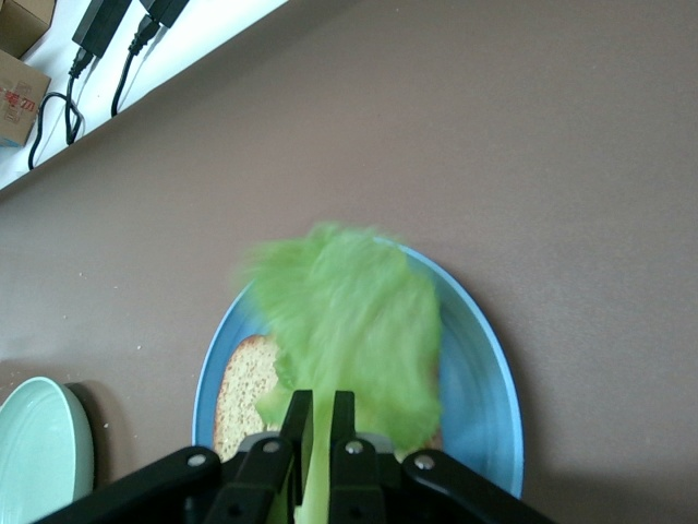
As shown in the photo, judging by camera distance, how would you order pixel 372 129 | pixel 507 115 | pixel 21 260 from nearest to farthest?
pixel 507 115 → pixel 372 129 → pixel 21 260

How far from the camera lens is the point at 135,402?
349 mm

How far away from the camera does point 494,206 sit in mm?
223

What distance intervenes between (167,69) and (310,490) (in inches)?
19.24

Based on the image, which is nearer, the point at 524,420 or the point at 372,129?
the point at 524,420

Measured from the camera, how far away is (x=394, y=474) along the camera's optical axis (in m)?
0.11

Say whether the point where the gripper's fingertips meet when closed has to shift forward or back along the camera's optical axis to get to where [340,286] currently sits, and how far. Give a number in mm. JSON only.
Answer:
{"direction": "forward", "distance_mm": 40}

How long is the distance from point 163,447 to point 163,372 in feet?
0.18

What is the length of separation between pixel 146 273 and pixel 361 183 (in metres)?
0.23

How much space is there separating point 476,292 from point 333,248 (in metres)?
0.08

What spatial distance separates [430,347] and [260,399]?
0.11 meters

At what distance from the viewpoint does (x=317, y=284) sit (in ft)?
0.69

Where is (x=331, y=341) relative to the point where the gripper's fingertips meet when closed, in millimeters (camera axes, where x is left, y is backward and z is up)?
(-1, -34, 24)

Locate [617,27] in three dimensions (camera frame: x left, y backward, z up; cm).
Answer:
(-13.5, -21.2, 12.0)

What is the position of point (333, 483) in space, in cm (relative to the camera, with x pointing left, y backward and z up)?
(0.5, -10.1, -5.3)

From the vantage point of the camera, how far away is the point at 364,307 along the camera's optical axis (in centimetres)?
19.3

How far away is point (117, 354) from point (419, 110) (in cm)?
33.2

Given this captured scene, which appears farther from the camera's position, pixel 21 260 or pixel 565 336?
pixel 21 260

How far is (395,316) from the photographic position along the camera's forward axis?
0.605ft

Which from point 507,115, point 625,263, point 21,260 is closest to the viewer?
point 625,263

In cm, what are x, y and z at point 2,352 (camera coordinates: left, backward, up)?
(43.2, -51.8, -10.9)

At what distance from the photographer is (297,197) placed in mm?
306

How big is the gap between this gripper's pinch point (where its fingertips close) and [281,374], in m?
0.06

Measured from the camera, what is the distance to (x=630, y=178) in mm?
191

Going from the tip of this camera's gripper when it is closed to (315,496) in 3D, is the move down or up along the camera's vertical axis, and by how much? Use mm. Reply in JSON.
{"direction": "down", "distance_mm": 29}

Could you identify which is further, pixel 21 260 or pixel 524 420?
pixel 21 260

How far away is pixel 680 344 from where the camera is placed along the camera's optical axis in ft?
0.55
